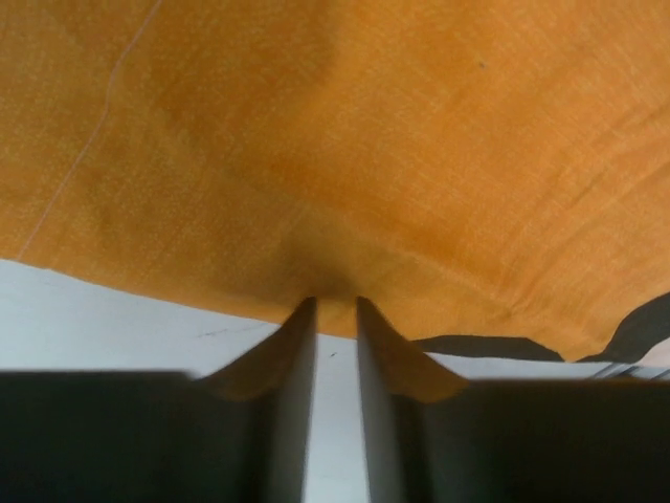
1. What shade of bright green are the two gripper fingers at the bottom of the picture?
The gripper fingers aren't green; they are dark grey or black.
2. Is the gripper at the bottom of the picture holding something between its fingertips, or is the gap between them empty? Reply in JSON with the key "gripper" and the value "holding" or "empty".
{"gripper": "empty"}
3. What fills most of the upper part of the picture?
It is a piece of orange cloth.
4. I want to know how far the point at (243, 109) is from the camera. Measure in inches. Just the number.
4.3
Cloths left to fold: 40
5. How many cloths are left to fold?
There are 40 cloths left to fold.
